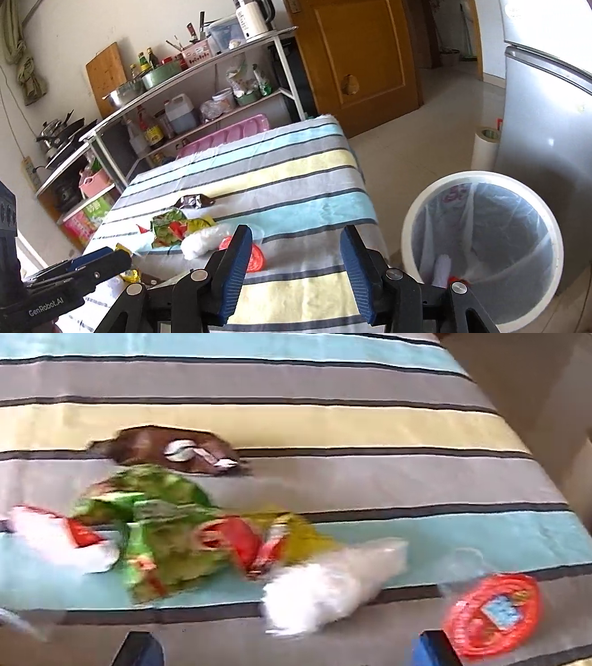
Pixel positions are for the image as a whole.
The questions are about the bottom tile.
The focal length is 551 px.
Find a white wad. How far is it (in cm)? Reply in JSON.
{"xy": [329, 590], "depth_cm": 21.9}
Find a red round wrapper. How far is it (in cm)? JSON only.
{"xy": [494, 614], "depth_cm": 22.2}
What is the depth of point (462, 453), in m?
0.35
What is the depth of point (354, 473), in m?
0.31
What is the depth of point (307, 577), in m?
0.22
